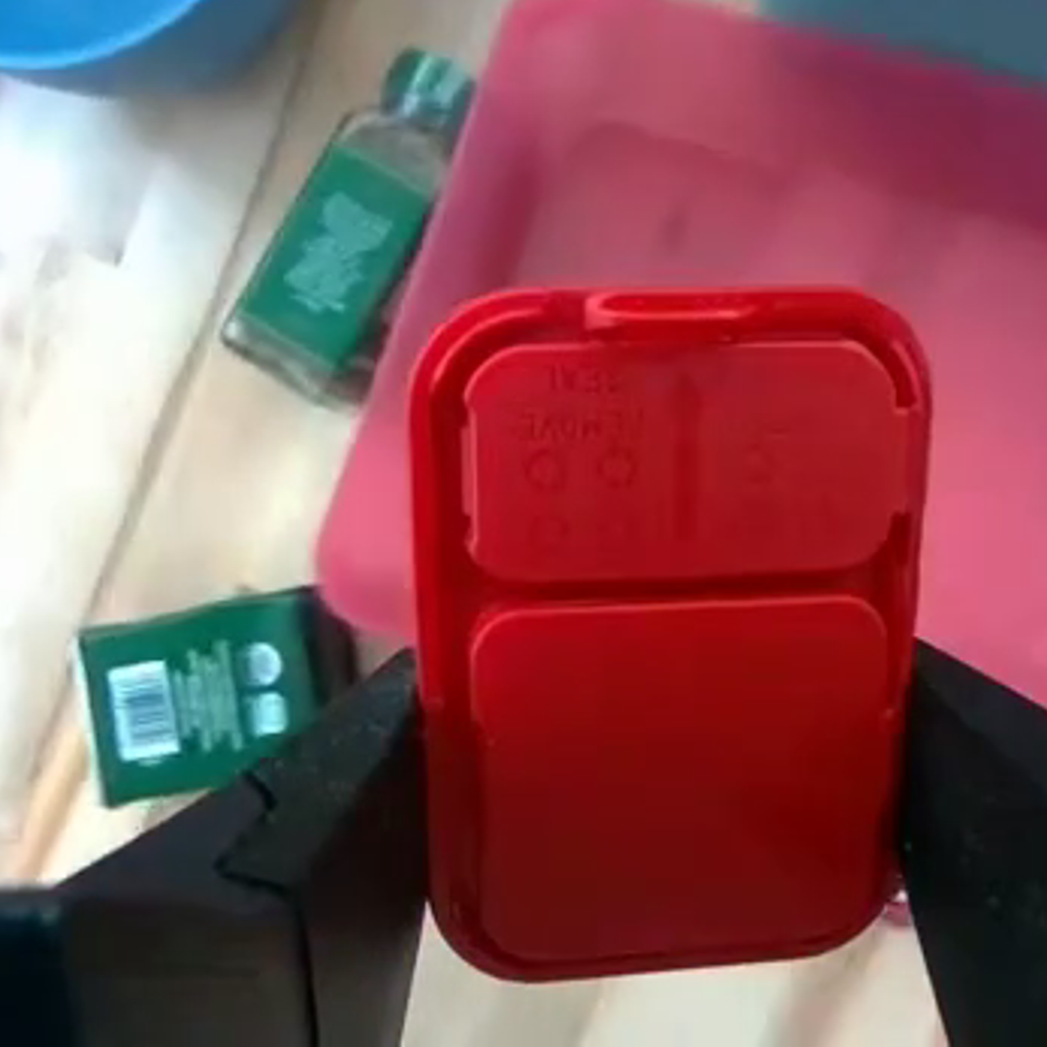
Input: the flat red plastic food container how wide
Output: 4.5 cm.
Input: Need to know how long the flat red plastic food container is before moving on.
Output: 6.5 cm.
